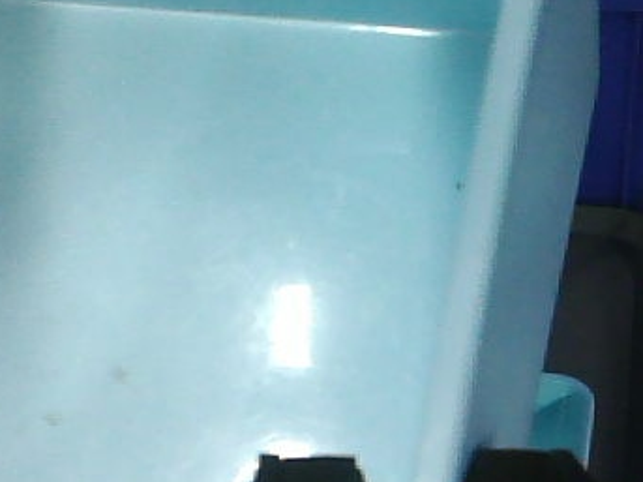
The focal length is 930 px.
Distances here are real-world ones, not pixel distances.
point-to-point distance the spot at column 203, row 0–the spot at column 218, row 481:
11.4 cm
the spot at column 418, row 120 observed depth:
22.0 cm
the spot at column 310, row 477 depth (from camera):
10.2 cm
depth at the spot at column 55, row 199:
22.8 cm
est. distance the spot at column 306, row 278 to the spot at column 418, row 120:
4.6 cm
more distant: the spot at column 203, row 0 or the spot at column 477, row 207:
the spot at column 203, row 0
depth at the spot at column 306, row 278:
21.3 cm
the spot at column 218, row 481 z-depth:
20.4 cm
